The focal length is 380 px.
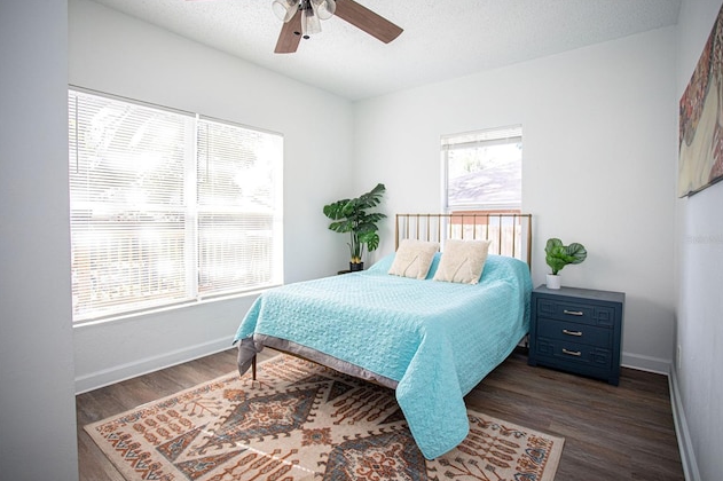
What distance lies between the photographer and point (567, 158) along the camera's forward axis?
3.40 m

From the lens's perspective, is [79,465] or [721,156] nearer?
[721,156]

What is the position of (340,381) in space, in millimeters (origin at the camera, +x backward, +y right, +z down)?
(-2765, -153, 1041)

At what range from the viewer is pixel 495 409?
2.40m

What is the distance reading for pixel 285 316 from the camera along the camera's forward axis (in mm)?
2610

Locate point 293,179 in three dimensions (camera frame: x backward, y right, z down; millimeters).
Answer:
(-4184, -756, -684)

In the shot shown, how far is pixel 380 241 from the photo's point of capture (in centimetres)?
471

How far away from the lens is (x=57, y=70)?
1.09 m

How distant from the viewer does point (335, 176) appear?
4712 mm

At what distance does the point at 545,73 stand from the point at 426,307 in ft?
8.68

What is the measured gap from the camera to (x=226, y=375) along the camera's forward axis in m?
2.94

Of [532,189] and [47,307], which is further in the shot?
[532,189]

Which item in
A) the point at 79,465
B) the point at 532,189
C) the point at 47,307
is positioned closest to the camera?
the point at 47,307

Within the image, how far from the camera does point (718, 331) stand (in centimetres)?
133

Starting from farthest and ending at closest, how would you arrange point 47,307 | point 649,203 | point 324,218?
point 324,218, point 649,203, point 47,307

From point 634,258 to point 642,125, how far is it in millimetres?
1085

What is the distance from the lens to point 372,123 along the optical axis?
4.75m

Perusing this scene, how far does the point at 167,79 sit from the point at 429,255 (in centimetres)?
275

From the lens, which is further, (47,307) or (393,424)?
(393,424)

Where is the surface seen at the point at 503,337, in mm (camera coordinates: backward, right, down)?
(-2745, 1036, 706)

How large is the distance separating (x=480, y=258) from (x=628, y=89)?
1.83 metres

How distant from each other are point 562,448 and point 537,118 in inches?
111

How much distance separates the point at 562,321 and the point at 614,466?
126cm
